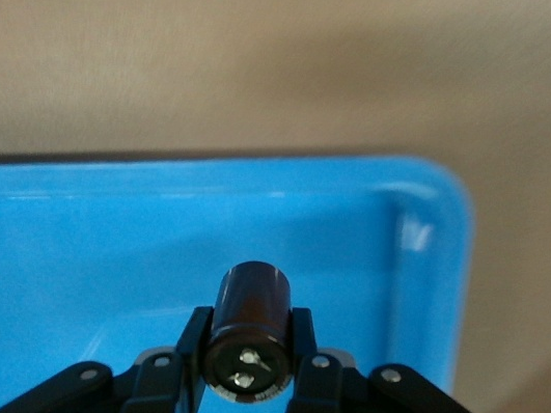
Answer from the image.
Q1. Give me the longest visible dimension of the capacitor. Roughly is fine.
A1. 5 cm

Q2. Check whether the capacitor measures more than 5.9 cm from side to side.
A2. No

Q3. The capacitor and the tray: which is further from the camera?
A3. The tray

